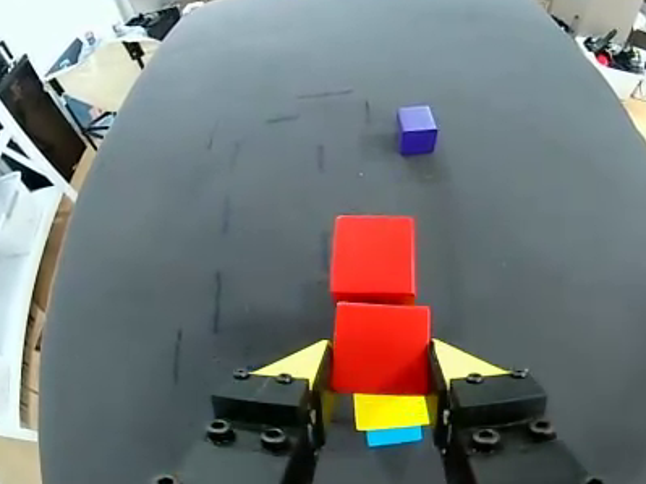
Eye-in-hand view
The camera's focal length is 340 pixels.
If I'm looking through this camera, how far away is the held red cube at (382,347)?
0.101 m
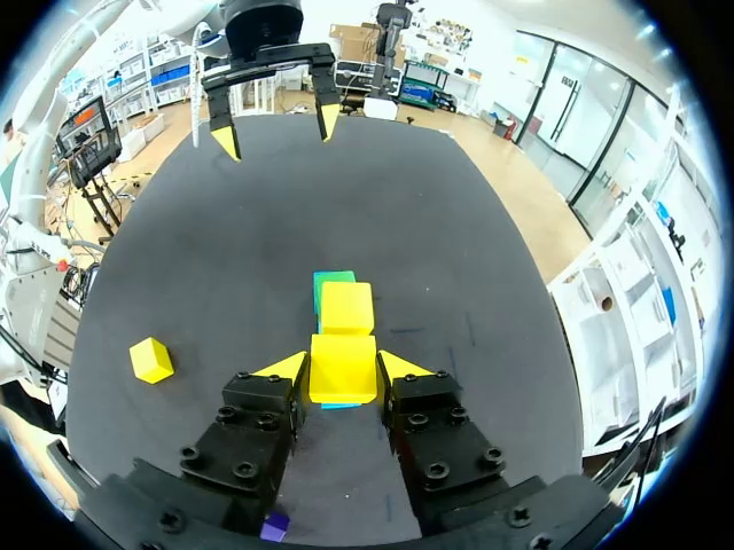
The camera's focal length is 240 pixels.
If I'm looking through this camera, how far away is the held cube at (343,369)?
0.100 m
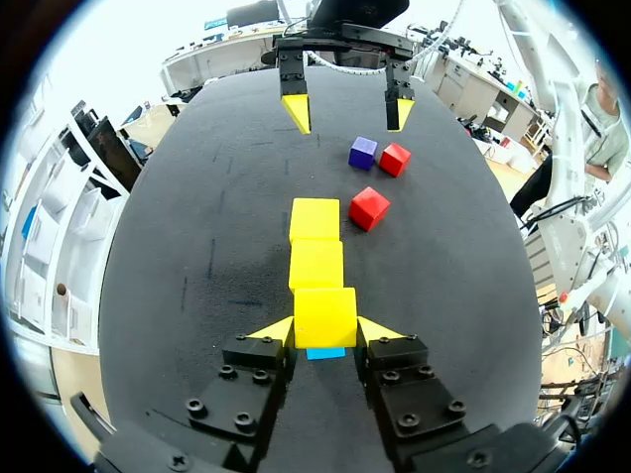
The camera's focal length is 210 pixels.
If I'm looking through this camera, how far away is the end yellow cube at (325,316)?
0.099 m
